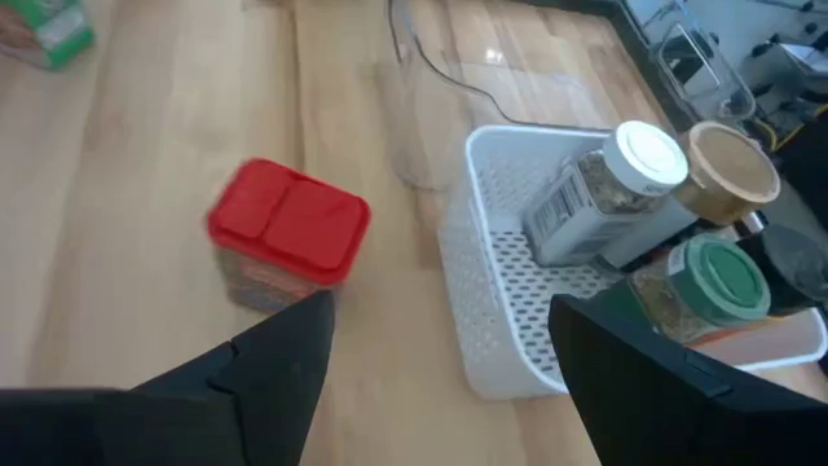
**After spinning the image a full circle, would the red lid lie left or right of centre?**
Left.

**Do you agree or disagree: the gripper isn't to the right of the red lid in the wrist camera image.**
Disagree.

